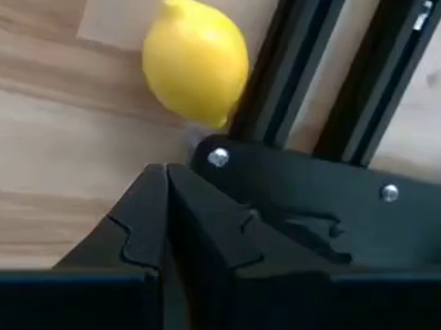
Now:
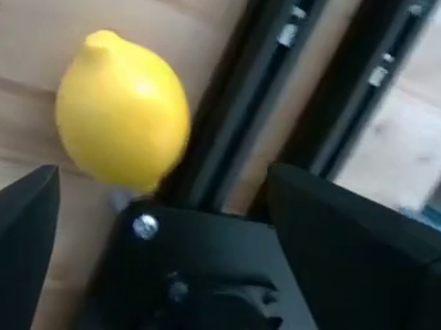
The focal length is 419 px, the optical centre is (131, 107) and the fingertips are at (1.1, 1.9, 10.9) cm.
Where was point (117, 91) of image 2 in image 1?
[191, 36]
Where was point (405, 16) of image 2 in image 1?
out of view
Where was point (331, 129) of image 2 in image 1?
[379, 74]
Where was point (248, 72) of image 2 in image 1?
[297, 25]
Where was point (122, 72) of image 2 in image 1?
[194, 23]
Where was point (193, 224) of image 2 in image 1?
[261, 157]
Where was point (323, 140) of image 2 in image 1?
[372, 85]
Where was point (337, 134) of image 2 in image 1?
[386, 79]
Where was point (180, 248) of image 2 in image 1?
[250, 179]
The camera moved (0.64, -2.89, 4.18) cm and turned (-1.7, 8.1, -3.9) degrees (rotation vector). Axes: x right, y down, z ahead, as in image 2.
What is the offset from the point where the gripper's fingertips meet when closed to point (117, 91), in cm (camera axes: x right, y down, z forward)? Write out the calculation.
Same point in image 1: (191, 36)
Lens distortion: small
Corrected for the turn = (191, 36) rotated by (1.7, -8.1, 3.9) degrees = (137, 26)
Disparity in y = 26 - 91 = -65 px
Pixels from centre = 26 - 107 = -81 px
Depth = (focal length · move down - pixels from centre · move ahead) / disparity = (419 · (-2.89) - (-81) · 4.18) / (-65) = (-1210.91 - (-338.58)) / (-65) = -872.33 / (-65) = 13.4 cm
Right of the camera = (x - centre x) · depth / focal length = (117 - 131) · 13.4 / 419 = -0.4 cm
Down from the camera = (y - centre y) · depth / focal length = (91 - 107) · 13.4 / 419 = -0.5 cm
Offset = (right, down, depth) - fingertips = (-0.4, -0.5, 13.4) - (1.1, 1.9, 10.9) = (-1.5, -2.4, 2.5) cm
Between the fingers? no
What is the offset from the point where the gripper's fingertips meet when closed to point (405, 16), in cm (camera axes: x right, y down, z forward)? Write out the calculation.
Same point in image 1: out of view, so can't triangulate
Estimated depth ≈ 20.1 cm
Right of the camera ≈ 13.3 cm
Down from the camera ≈ -4.4 cm
Offset = (right, down, depth) - fingertips = (13.3, -4.4, 20.1) - (1.1, 1.9, 10.9) = (12.2, -6.3, 9.2) cm
Between the fingers? no
